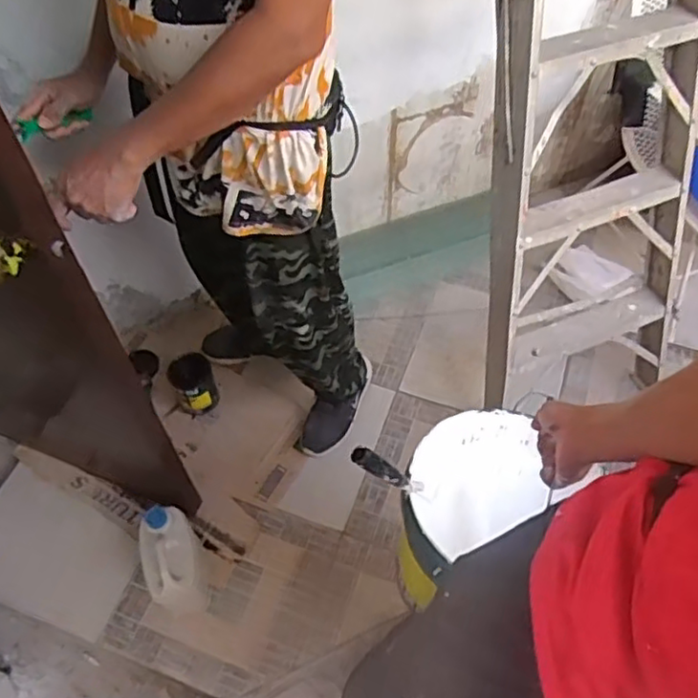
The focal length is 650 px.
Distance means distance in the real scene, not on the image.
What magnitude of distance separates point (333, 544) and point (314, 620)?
0.553 ft

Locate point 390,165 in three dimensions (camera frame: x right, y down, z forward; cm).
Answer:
(11.9, -52.6, 186.9)

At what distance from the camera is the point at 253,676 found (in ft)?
4.571

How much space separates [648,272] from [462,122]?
0.658 meters

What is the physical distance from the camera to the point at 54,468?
65.36 inches

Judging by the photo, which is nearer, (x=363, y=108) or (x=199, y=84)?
(x=199, y=84)

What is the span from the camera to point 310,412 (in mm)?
1730

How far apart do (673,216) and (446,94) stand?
693 mm

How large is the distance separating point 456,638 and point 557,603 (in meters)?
0.143

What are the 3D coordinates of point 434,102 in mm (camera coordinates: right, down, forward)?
(230, -661, 1748)

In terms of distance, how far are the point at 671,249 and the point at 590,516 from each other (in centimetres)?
107.3

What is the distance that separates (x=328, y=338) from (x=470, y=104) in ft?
2.869

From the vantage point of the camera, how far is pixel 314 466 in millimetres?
1667

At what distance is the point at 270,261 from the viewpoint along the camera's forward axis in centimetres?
111.5

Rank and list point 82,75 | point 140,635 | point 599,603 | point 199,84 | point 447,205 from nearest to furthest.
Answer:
point 599,603, point 199,84, point 82,75, point 140,635, point 447,205

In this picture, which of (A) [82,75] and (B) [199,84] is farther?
(A) [82,75]

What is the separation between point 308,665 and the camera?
140.8 centimetres

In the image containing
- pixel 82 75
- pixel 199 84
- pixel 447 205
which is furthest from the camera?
pixel 447 205

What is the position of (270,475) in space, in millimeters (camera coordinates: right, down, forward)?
(-201, 322, 1655)

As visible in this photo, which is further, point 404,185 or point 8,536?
point 404,185

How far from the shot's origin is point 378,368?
1.819 metres

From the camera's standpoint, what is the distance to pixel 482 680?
0.673m

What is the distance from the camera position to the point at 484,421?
109.5 centimetres
